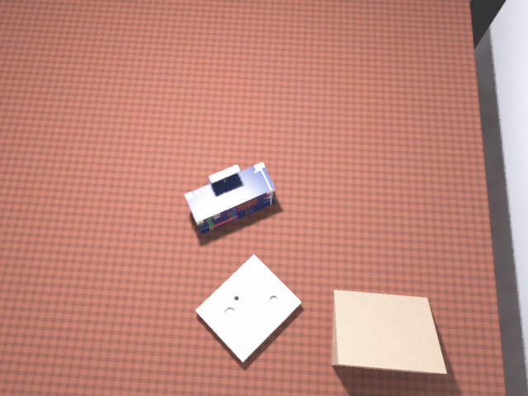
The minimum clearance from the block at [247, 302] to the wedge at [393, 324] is 0.055 m.
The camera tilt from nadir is 19 degrees.
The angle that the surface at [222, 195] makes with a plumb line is 90 degrees.
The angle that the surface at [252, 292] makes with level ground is 0 degrees.
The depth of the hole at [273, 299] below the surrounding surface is 0.006 m.
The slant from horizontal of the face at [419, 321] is 34 degrees.
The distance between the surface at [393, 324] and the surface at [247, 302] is 0.236 m.
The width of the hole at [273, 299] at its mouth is 0.015 m.
